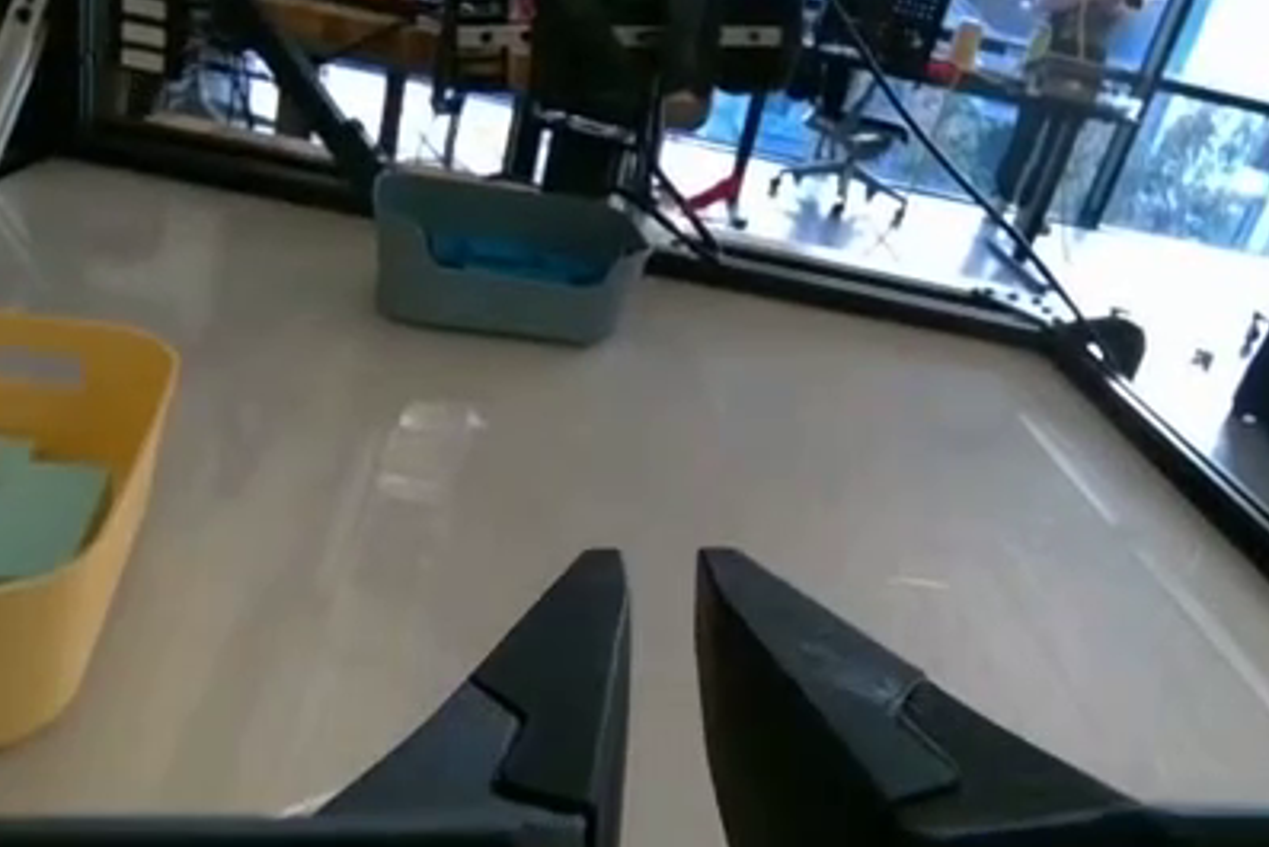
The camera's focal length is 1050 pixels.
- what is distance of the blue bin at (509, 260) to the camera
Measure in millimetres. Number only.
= 611
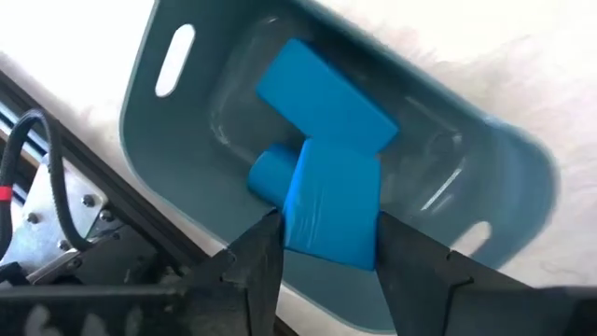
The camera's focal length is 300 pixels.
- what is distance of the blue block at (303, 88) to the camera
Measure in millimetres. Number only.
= 130
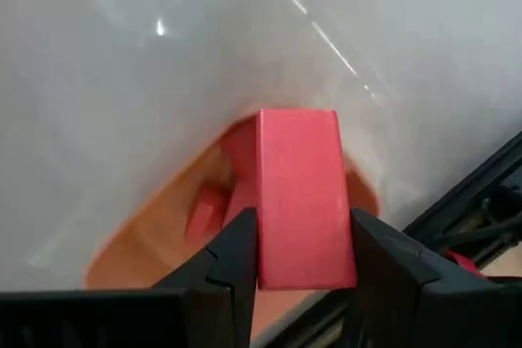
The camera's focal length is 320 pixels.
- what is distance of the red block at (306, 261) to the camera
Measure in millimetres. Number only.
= 95
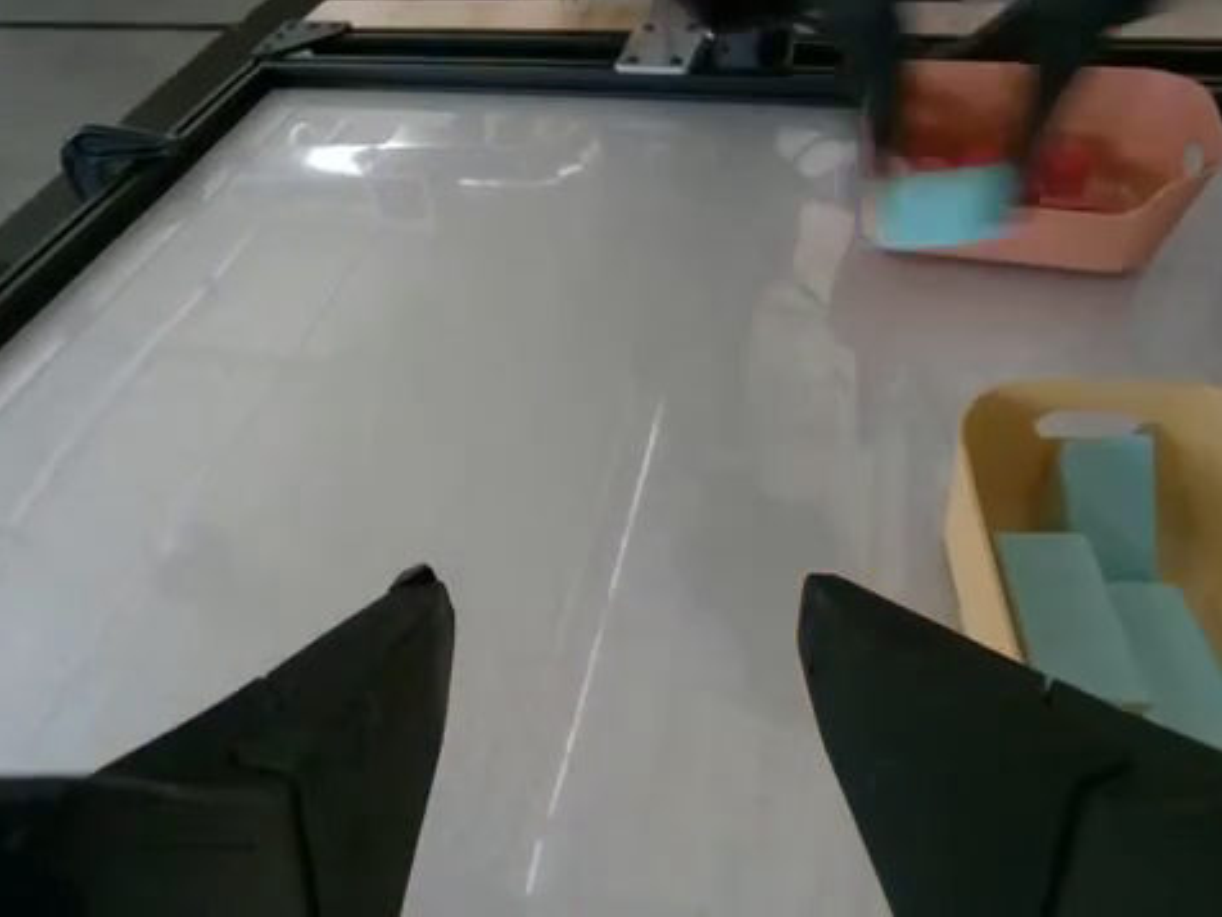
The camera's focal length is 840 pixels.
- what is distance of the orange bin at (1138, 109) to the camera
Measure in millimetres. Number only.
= 410
